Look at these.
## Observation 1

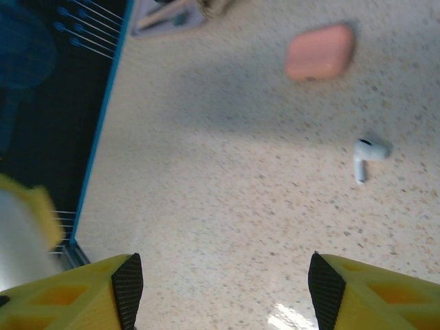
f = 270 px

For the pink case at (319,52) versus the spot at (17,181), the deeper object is the spot at (17,181).
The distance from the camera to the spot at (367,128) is 20cm.
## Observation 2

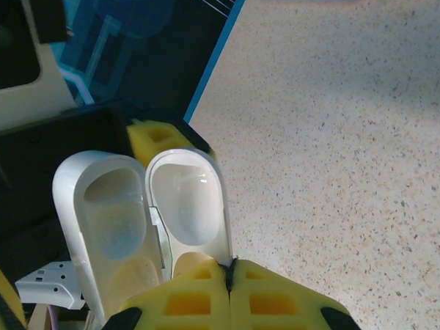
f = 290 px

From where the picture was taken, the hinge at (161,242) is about 9cm away.
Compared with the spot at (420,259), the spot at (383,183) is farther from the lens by 4cm.
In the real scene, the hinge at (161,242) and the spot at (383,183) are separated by 25cm, point to point.
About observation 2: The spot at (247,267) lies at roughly 8cm from the camera.
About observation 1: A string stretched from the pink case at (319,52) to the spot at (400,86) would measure 7cm.
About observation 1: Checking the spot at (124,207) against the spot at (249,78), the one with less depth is the spot at (249,78).
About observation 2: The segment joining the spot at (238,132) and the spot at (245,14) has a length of 30cm.
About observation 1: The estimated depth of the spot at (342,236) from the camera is 20cm.
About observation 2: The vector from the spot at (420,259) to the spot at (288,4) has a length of 45cm.
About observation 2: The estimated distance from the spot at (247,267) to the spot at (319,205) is 26cm.
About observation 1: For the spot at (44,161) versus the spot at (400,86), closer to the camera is the spot at (400,86).
